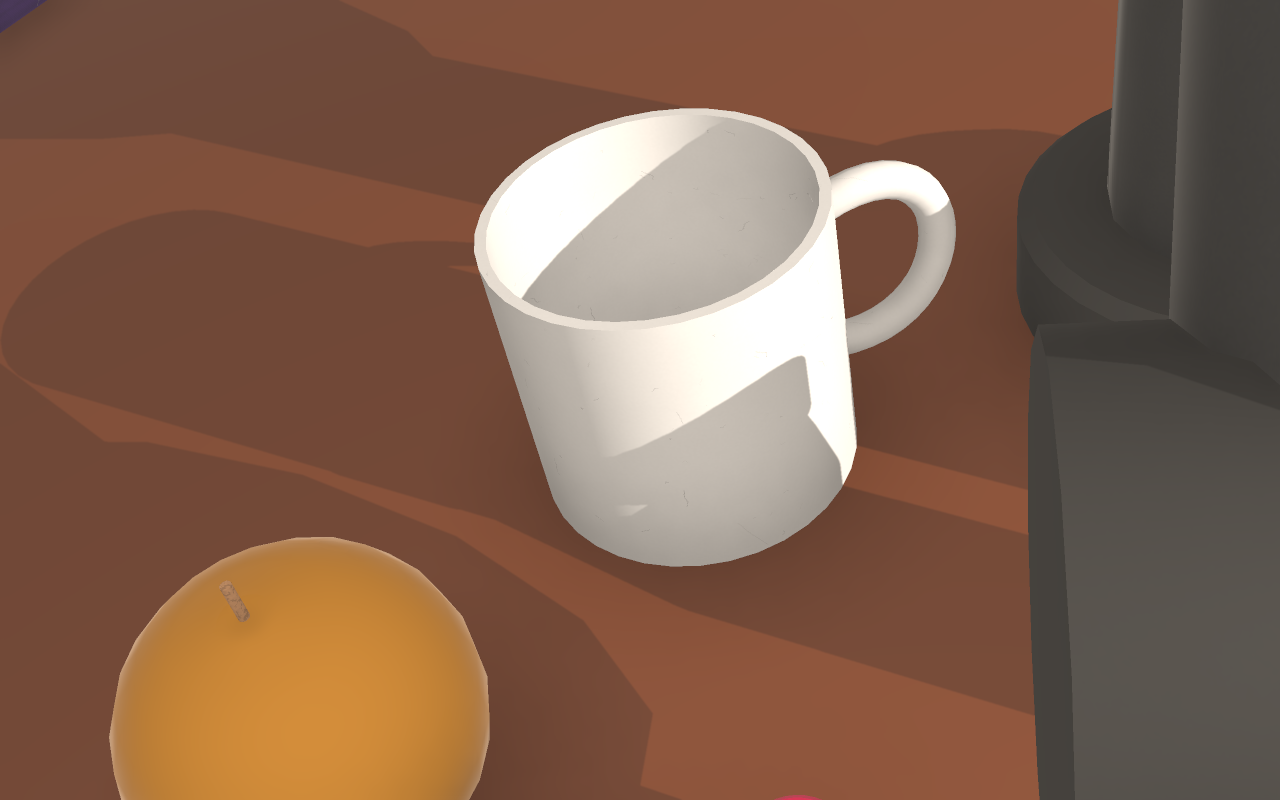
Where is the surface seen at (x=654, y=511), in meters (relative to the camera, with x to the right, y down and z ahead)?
(0.004, 0.028, 0.359)

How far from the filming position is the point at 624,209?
396 mm

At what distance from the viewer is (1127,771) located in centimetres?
14.7

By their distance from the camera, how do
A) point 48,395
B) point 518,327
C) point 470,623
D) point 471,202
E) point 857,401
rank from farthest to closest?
point 471,202 → point 48,395 → point 857,401 → point 470,623 → point 518,327

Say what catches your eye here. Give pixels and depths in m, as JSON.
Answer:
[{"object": "mug", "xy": [719, 380], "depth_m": 0.329}]

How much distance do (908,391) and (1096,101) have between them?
0.15 m

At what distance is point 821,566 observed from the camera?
0.36 metres

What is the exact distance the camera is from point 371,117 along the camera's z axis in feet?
1.87

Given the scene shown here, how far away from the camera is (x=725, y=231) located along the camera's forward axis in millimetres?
400

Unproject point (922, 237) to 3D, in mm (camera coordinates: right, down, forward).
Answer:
(76, -44, 380)

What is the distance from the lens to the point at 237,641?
282mm

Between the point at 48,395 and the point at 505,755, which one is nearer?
the point at 505,755

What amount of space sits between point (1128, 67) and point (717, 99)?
0.20 meters

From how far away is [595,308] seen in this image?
41.2 centimetres

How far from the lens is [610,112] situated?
54.0 cm

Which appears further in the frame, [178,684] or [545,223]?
[545,223]

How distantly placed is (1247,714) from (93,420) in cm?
39.8

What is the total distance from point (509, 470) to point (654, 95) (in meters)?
0.20
